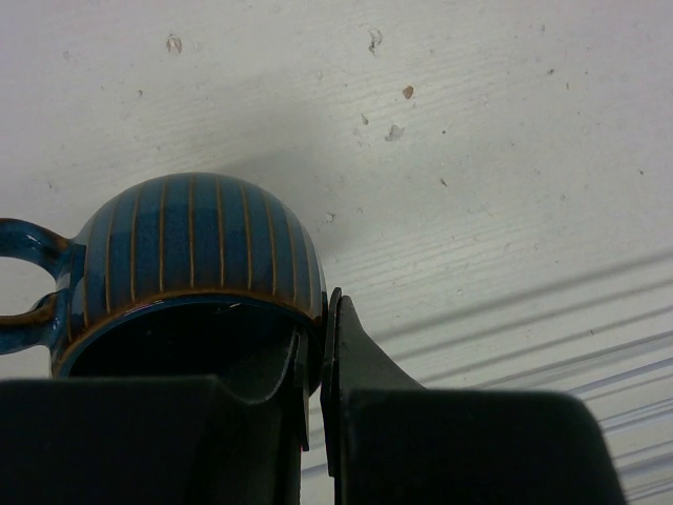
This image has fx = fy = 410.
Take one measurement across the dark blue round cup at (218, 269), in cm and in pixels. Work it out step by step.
Real span ~ 7.6 cm
Edges: (55, 279), (318, 263)
Span in pixels = sqrt((318 - 55)**2 + (279 - 263)**2) = 263 px
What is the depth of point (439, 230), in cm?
20.8
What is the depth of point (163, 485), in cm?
3.3
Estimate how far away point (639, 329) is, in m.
0.235
